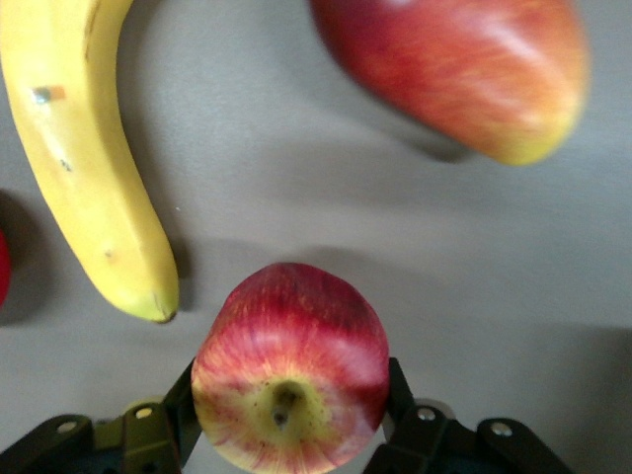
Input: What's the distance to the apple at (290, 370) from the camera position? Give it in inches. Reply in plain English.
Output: The distance from the camera to the apple at (290, 370) comes out to 4.5 inches.
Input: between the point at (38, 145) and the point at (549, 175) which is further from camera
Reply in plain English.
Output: Measured from the camera, the farther of the point at (38, 145) and the point at (549, 175) is the point at (549, 175).
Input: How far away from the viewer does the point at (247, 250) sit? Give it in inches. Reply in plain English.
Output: The point at (247, 250) is at a depth of 7.7 inches.
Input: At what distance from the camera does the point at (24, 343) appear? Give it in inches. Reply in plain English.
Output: As far as I can tell, the point at (24, 343) is 8.2 inches from the camera.
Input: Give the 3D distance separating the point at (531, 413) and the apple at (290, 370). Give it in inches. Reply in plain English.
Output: The real-world distance between the point at (531, 413) and the apple at (290, 370) is approximately 7.1 inches.
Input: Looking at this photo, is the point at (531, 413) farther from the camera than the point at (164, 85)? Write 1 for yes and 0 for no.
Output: 1
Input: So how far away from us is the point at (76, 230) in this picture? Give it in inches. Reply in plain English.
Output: The distance between the lens and the point at (76, 230) is 6.1 inches.
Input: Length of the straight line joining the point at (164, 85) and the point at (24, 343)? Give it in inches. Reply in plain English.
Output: The vector from the point at (164, 85) to the point at (24, 343) has a length of 6.3 inches.
